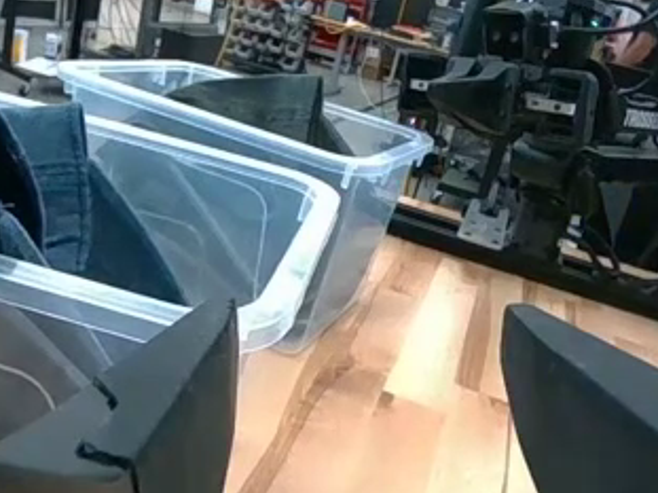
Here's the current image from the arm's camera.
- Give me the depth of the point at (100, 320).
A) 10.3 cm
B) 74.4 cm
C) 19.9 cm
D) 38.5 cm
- C) 19.9 cm
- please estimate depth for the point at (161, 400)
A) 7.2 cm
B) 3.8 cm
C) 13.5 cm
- A) 7.2 cm
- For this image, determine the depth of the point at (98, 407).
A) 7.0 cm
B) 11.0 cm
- A) 7.0 cm
